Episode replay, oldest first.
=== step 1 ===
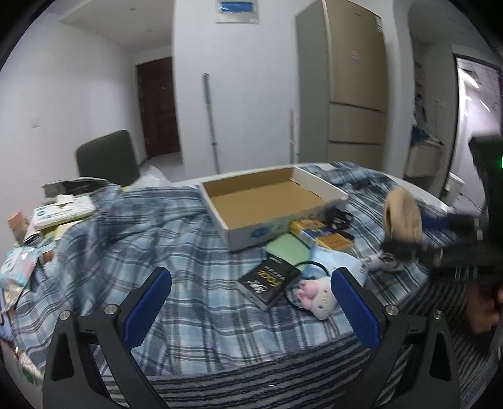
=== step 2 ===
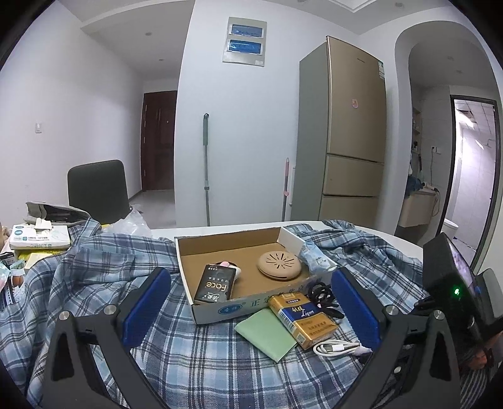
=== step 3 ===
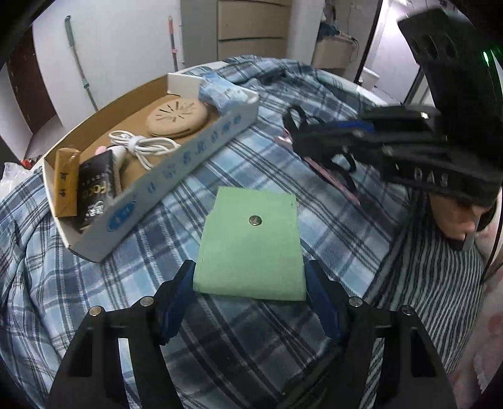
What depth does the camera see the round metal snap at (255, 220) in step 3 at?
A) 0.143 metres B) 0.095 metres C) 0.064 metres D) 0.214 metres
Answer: A) 0.143 metres
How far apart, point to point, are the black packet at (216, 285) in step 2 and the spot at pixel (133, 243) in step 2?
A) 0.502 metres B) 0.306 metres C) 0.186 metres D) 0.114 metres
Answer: C) 0.186 metres
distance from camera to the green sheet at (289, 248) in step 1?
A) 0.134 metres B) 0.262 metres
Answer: B) 0.262 metres
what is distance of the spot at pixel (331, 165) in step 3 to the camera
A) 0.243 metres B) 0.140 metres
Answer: B) 0.140 metres
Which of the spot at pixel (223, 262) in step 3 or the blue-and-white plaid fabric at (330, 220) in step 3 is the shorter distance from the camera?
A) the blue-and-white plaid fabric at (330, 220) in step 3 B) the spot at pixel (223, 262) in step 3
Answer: B) the spot at pixel (223, 262) in step 3
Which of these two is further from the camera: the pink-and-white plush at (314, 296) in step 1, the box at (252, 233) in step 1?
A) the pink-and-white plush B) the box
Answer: B) the box
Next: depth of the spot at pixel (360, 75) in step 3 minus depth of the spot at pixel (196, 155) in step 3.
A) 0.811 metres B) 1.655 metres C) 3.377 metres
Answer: B) 1.655 metres
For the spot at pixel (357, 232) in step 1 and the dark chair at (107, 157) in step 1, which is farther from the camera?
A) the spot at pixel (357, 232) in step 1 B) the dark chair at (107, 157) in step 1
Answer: B) the dark chair at (107, 157) in step 1
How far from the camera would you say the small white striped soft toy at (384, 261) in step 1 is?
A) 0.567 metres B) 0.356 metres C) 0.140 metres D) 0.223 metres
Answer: D) 0.223 metres
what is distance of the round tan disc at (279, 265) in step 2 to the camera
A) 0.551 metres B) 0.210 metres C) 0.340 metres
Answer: C) 0.340 metres
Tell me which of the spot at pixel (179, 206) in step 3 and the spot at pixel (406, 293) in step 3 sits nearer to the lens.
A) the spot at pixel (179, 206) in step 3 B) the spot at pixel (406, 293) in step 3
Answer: B) the spot at pixel (406, 293) in step 3
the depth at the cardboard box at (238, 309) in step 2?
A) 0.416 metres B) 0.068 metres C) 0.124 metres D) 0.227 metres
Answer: D) 0.227 metres
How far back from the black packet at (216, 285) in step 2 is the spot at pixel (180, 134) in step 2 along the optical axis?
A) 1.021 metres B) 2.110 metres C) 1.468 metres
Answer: A) 1.021 metres
